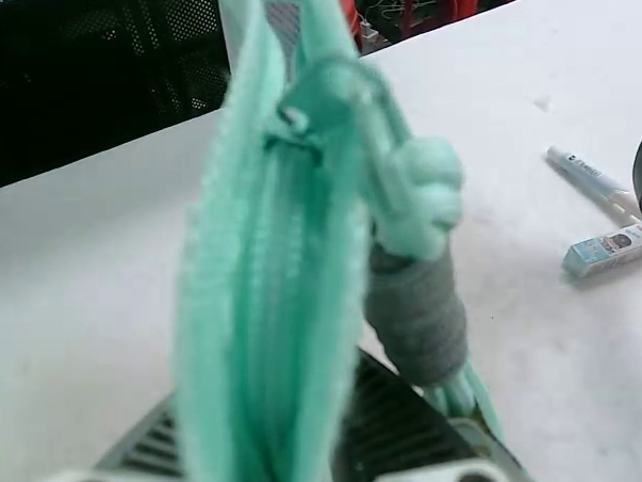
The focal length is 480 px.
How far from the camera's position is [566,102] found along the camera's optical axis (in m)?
0.41

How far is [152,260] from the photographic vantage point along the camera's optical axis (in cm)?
33.1

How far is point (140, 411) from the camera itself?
264 millimetres

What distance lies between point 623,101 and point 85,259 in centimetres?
43.9

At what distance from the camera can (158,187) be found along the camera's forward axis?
375mm

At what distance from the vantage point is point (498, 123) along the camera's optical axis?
0.40 m

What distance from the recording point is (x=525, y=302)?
0.29m

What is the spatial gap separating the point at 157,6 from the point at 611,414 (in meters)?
0.67

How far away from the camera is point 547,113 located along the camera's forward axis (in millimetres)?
401

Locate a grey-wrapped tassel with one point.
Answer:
(417, 312)

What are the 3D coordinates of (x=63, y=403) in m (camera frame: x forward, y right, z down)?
(0.272, -0.145, 0.091)

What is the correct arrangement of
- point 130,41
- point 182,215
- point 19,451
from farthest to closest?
1. point 130,41
2. point 182,215
3. point 19,451

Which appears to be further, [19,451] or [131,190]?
[131,190]

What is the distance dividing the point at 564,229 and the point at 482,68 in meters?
0.21

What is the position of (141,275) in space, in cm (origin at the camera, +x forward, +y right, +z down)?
(32.4, -12.1, 2.3)

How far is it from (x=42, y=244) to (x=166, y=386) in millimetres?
157

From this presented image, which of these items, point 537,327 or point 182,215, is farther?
point 182,215

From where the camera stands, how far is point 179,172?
1.260 ft

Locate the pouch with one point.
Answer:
(261, 302)
